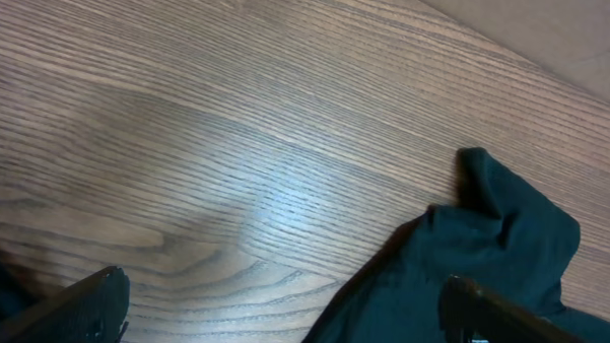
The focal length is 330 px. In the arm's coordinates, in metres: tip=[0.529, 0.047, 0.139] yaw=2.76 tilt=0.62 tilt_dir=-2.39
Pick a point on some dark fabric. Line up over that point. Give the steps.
Dark fabric: at (500, 239)
Spot straight below the gripper: (224, 236)
Gap right in the picture ≈ 0.239 m
Gap up in the picture ≈ -0.007 m
Picture right, in the arm's axes = (cos(yaw), sin(yaw)) = (cos(2.76), sin(2.76)) = (-0.928, 0.372)
Picture up, in the arm's axes = (-sin(yaw), cos(yaw)) = (-0.372, -0.928)
Move = gap right × picture right + gap up × picture up = 0.239 × (-0.928, 0.372) + (-0.007) × (-0.372, -0.928) = (-0.219, 0.095) m
Target = tip + move = (0.529, 0.047) + (-0.219, 0.095) = (0.310, 0.142) m
Distance to move = √((-0.219)² + 0.095²) = 0.239 m
Lined up to begin with (within 0.02 m)? 0.239 ≥ 0.02, so no
